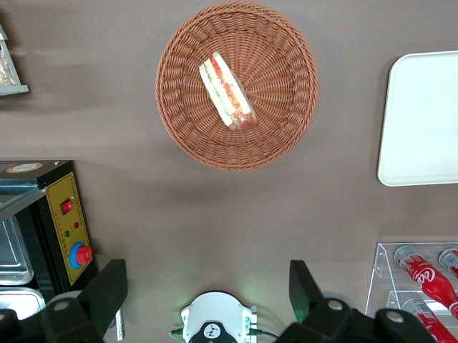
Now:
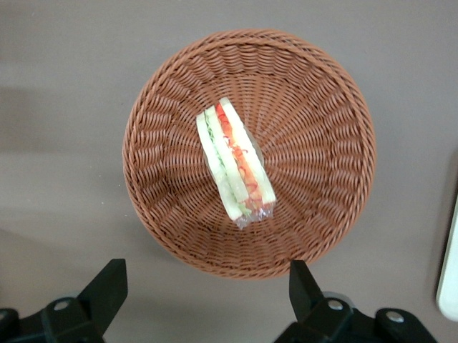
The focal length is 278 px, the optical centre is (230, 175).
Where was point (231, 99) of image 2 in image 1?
[220, 52]
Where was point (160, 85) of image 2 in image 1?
[173, 49]
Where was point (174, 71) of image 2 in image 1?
[181, 38]
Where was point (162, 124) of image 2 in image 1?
[177, 75]
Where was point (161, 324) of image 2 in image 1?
[195, 211]
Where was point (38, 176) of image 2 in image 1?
[102, 122]
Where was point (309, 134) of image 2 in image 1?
[276, 69]
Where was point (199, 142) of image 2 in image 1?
[203, 84]
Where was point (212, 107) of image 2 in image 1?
[208, 59]
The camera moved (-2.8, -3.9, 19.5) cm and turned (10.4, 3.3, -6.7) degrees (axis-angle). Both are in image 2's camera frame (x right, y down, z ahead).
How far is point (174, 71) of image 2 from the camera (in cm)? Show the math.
In image 1: (181, 38)
Lens distortion: small
With the camera's turn undone = (181, 38) rotated by (-10.4, -3.3, 6.7) degrees = (181, 90)
Parallax in y = 90 - 71 = 19 px
Pixels from centre = 90 - 175 = -85 px
Depth = (focal length × move down - pixels from centre × move ahead) / parallax = (278 × (-3.9) - (-85) × 19.5) / 19 = (-1084.2 - (-1657.5)) / 19 = 573.3 / 19 = 30.2 cm
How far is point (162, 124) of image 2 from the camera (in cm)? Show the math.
In image 1: (177, 75)
Lens distortion: small
With the camera's turn undone = (177, 75) rotated by (-10.4, -3.3, 6.7) degrees = (172, 122)
Parallax in x = 172 - 162 = 10 px
Pixels from centre = 172 - 230 = -58 px
Depth = (focal length × move right - pixels from centre × move ahead) / parallax = (278 × (-2.8) - (-58) × 19.5) / 10 = (-778.4 - (-1131)) / 10 = 352.6 / 10 = 35.3 cm
